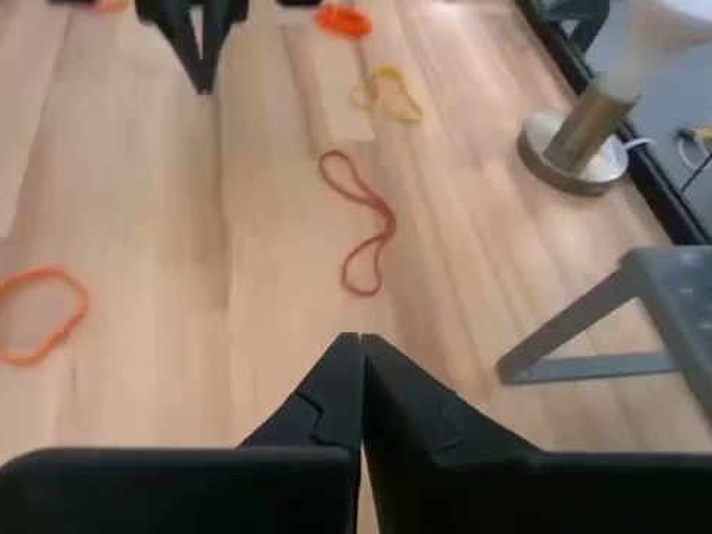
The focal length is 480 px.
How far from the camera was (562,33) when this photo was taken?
588mm

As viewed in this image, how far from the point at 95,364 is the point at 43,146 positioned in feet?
0.610

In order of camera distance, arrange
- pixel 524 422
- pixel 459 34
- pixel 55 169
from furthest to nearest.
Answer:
pixel 459 34 > pixel 55 169 > pixel 524 422

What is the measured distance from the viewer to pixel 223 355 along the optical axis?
0.277m

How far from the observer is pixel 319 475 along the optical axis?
33mm

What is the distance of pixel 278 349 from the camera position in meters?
0.287

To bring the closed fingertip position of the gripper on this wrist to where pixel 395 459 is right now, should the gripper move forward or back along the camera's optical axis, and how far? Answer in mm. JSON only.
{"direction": "back", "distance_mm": 37}

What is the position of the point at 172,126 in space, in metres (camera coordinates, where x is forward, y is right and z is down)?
(0.379, -0.149, -0.114)

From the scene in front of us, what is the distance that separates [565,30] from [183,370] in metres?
0.598

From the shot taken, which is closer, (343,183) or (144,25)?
(343,183)

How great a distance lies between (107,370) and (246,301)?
90mm

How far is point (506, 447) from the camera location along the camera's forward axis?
6.0 centimetres

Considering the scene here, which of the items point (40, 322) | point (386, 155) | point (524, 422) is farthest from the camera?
point (386, 155)

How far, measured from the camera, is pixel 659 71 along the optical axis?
14.79 inches

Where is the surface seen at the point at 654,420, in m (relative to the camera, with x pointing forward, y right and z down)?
(0.317, 0.189, 0.098)

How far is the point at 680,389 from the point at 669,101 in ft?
8.320

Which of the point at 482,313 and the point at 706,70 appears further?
the point at 706,70

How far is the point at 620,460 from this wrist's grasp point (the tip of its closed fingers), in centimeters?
7.6

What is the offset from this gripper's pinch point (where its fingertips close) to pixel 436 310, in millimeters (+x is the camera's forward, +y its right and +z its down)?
(222, 52, 10)

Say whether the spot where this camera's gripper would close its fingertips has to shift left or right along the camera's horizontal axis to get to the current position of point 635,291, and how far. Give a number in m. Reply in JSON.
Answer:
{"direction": "right", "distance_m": 0.120}

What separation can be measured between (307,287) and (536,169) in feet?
0.835

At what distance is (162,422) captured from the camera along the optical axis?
24.8 centimetres

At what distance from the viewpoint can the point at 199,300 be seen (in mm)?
295

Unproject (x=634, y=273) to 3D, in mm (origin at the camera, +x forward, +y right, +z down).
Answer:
(219, 122, 3)

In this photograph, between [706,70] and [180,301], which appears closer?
[180,301]

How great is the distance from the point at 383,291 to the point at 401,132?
0.178m

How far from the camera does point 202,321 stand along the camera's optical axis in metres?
0.287
